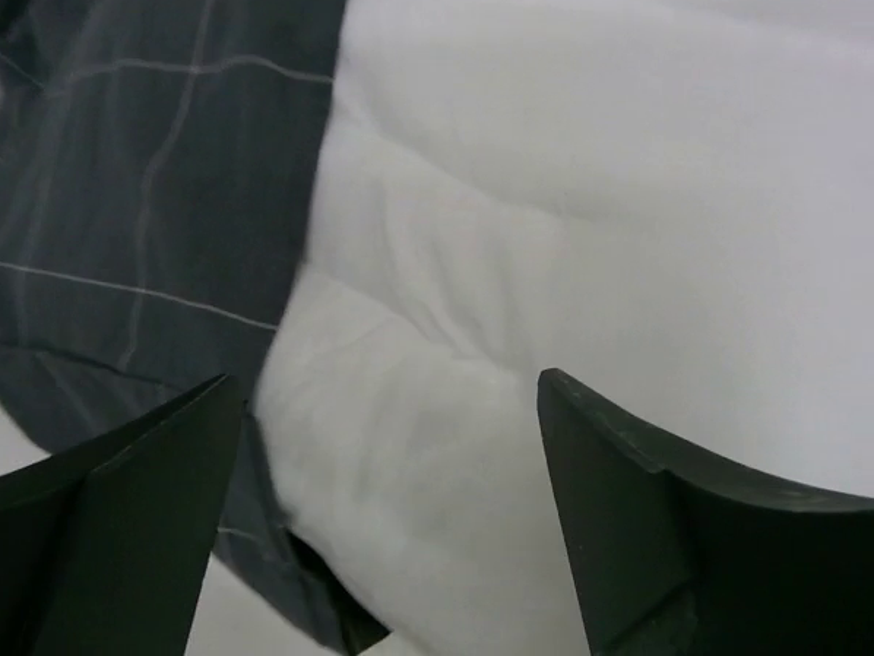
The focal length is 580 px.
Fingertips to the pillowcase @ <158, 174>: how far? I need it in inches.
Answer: About 5.8 in.
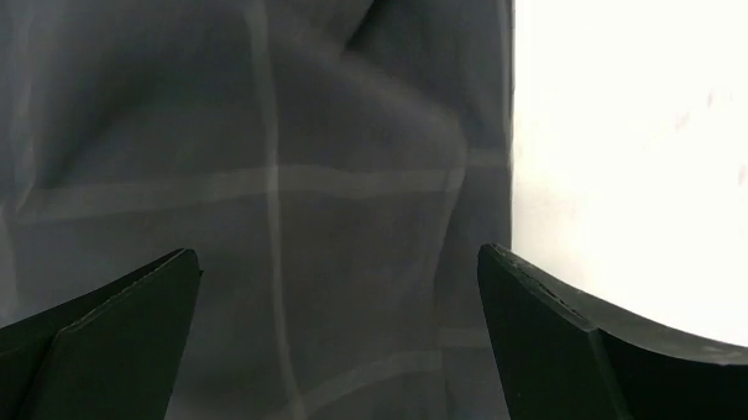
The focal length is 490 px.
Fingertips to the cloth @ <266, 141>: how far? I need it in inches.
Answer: About 2.3 in.
